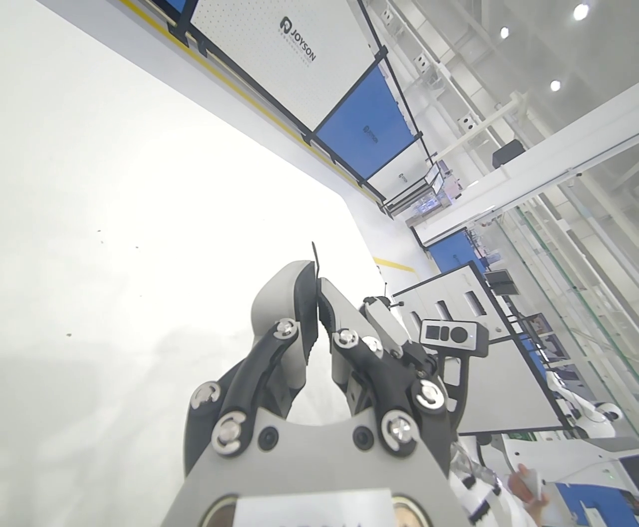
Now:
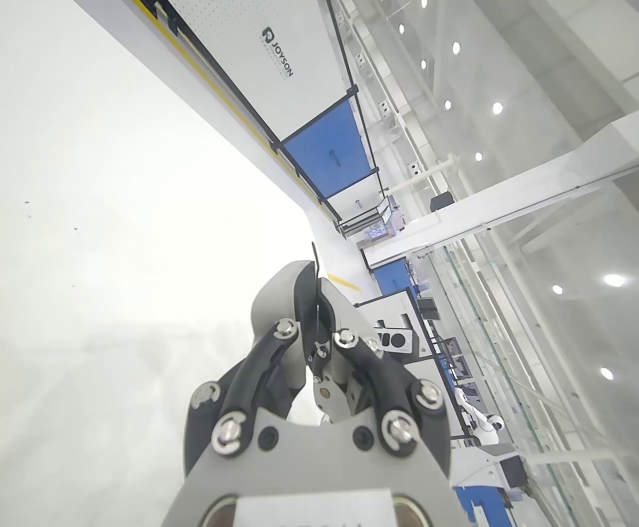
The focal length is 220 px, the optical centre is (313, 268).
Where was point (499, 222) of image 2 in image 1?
[592, 164]
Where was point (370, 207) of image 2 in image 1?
[417, 178]
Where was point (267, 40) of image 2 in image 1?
[286, 30]
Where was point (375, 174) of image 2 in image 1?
[419, 141]
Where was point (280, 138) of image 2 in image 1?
[312, 129]
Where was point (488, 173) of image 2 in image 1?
[572, 103]
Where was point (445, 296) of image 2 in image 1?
[523, 266]
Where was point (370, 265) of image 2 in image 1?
[424, 243]
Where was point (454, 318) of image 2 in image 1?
[538, 291]
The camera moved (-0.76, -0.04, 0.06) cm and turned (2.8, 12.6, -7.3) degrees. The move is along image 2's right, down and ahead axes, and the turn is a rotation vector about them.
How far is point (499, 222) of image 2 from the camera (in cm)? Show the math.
In image 1: (592, 164)
Lens distortion: small
With the camera's turn undone = (592, 164) rotated by (-2.8, -12.6, 7.3) degrees = (496, 222)
Parallax in x = 496 - 499 = -3 px, too small to triangulate
Depth ≈ 276.5 cm
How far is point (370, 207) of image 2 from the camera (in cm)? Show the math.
In image 1: (417, 178)
Lens distortion: small
With the camera's turn undone = (417, 178) rotated by (-2.8, -12.6, 7.3) degrees = (370, 206)
Parallax in y = 206 - 207 = -1 px, too small to triangulate
Depth ≈ 346.8 cm
